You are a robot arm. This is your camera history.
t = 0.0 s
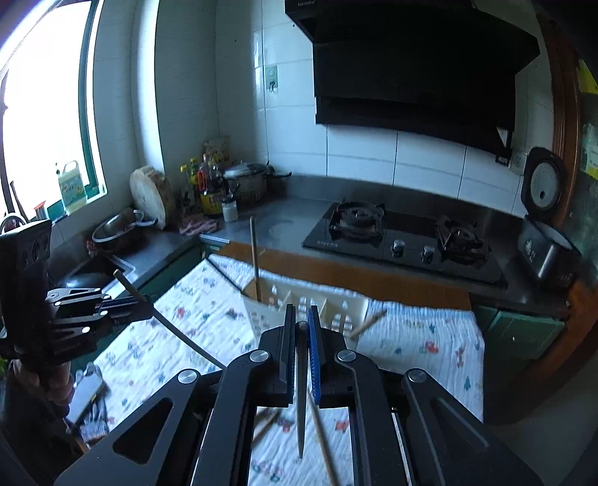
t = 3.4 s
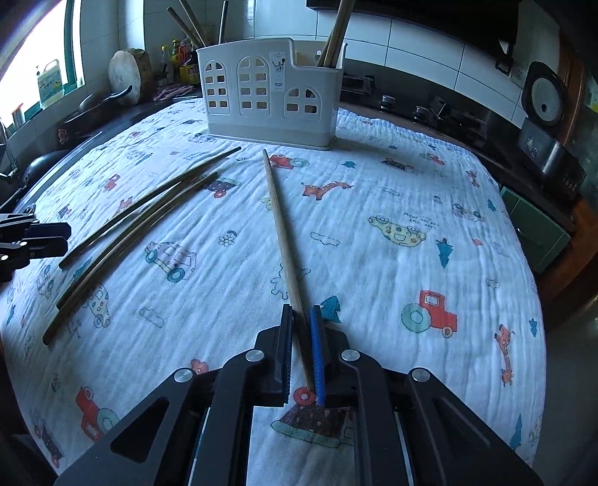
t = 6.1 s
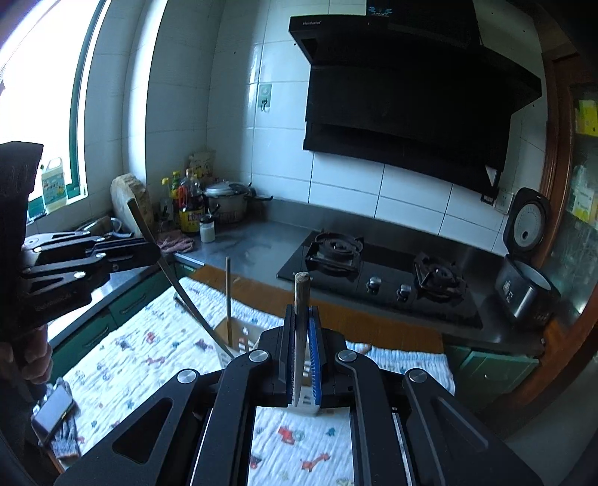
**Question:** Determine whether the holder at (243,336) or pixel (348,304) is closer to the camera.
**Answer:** the holder at (243,336)

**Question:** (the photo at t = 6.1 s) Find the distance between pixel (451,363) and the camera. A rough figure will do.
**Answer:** 58 centimetres

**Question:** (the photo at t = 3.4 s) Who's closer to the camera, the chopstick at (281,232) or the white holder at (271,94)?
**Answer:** the chopstick

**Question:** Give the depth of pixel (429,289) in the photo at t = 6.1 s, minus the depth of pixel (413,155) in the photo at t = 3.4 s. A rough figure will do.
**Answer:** 45 centimetres

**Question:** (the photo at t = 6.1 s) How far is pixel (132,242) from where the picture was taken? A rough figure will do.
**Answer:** 14 centimetres

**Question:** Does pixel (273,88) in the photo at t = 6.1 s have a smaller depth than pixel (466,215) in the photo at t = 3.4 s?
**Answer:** no

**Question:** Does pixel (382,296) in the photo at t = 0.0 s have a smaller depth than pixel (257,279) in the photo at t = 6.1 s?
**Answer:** yes

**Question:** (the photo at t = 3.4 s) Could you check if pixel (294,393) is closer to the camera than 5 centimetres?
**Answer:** no

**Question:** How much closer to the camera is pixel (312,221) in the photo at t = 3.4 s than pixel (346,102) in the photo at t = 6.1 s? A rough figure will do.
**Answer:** 59 centimetres

